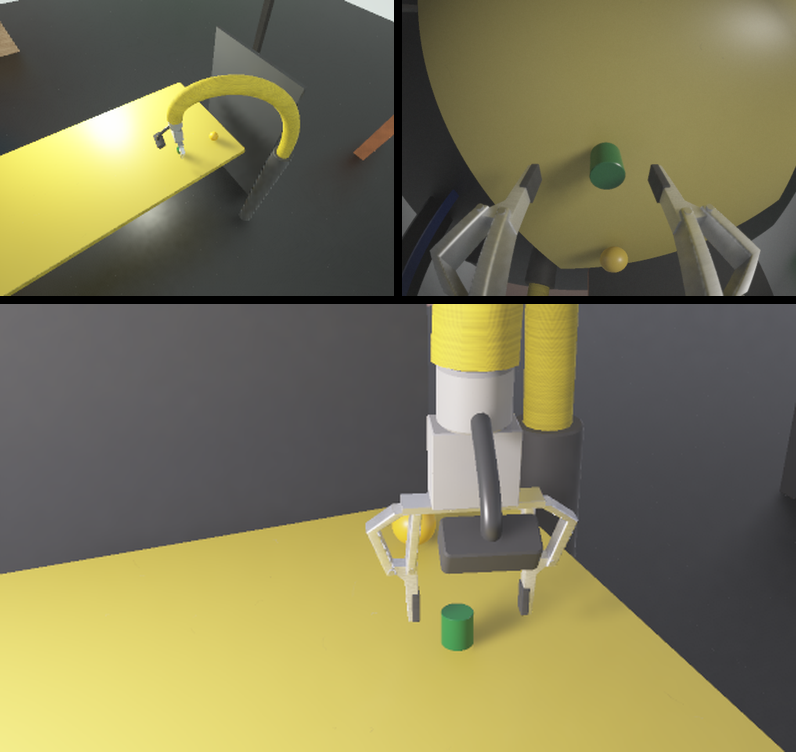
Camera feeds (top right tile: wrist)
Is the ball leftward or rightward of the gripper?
right

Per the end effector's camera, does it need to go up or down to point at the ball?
down

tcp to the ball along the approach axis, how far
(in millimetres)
8

